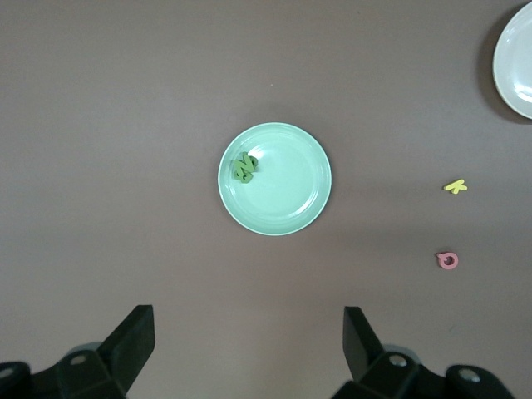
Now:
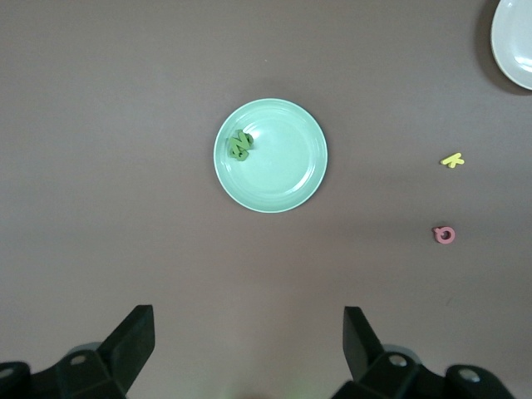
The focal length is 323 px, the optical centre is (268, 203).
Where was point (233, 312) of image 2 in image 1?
[233, 335]
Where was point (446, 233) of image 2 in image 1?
[449, 258]
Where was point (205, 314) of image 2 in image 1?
[205, 337]
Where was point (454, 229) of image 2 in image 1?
[457, 255]
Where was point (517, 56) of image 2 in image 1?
[518, 86]
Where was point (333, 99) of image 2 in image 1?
[338, 124]
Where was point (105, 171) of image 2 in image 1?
[108, 190]
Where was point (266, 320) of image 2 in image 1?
[267, 343]
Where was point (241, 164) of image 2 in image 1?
[245, 186]
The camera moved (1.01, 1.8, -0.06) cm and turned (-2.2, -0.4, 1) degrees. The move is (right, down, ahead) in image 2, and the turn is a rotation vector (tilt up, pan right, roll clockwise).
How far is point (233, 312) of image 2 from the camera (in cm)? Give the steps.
In image 1: (233, 335)
Lens distortion: small
With the camera's turn undone = (233, 335) rotated by (2.2, 0.4, -1) degrees = (238, 321)
Shift in y = 321 − 312 = 9 px, too small to triangulate
Estimated depth ≈ 65.3 cm
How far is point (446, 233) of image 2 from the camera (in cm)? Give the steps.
In image 1: (449, 258)
Lens distortion: small
With the camera's turn undone = (449, 258) rotated by (2.2, 0.4, -1) degrees = (452, 242)
Shift in y = 242 − 233 = 9 px, too small to triangulate
Estimated depth ≈ 59.4 cm
